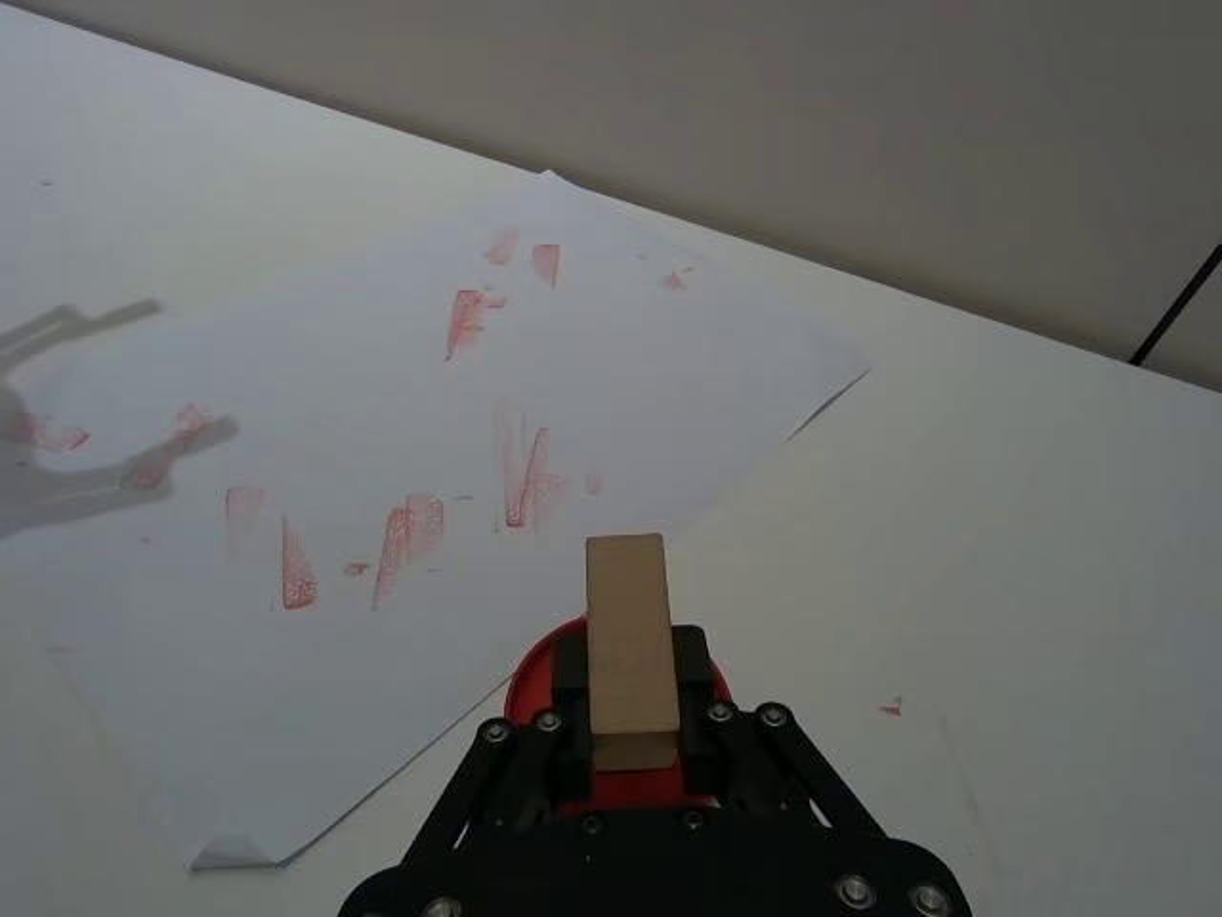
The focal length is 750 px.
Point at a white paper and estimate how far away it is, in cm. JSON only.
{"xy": [652, 373], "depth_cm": 31.8}
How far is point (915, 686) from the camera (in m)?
0.239
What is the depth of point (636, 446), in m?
0.292
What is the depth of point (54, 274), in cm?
32.3
